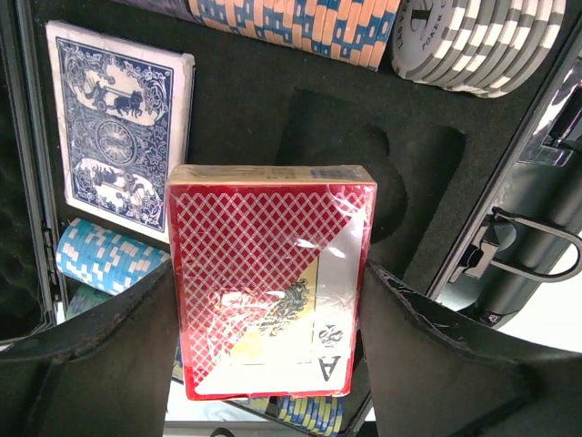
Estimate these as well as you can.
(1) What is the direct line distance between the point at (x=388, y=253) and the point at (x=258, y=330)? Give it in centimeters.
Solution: 7.0 cm
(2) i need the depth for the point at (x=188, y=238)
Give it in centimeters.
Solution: 12.2 cm
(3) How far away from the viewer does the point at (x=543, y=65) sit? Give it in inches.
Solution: 4.9 in
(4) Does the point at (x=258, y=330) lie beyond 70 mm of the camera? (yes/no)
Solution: yes
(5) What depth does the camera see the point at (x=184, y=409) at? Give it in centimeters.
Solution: 37.5 cm
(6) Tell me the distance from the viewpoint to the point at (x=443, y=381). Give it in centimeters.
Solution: 7.2 cm
